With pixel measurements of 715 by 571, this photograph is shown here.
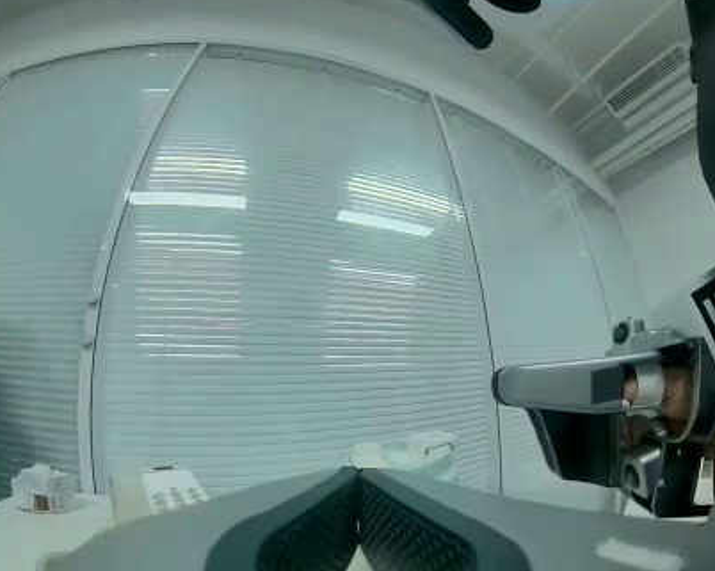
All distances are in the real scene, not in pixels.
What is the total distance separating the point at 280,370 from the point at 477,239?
0.821m

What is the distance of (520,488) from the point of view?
0.656 m

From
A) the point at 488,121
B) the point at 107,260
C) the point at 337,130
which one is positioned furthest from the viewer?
the point at 488,121

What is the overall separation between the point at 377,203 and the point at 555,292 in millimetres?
888

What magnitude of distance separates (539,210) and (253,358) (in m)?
1.487

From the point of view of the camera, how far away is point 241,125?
0.812 m

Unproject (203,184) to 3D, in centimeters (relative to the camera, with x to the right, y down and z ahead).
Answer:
(-42.1, -29.7, 68.9)

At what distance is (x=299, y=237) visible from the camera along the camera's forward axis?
0.726 meters

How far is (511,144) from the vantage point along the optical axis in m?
1.442

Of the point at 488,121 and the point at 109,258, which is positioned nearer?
the point at 109,258

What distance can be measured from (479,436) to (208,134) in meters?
1.251

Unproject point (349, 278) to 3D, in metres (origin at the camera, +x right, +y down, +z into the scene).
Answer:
(-0.021, -0.020, 0.727)

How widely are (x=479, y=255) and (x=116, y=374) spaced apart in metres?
1.126

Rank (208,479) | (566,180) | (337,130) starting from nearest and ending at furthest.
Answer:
(208,479), (337,130), (566,180)

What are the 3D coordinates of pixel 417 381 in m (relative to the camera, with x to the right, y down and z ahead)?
(0.163, 0.255, 0.679)

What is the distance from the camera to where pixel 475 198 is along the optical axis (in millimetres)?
1060

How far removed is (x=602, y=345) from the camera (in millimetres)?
1110

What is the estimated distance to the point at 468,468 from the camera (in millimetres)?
628

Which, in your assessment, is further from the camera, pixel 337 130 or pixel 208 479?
pixel 337 130

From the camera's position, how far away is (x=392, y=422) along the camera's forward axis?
615mm

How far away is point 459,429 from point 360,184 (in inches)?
32.00

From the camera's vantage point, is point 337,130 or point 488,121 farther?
point 488,121

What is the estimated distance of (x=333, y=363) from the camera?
2.056ft
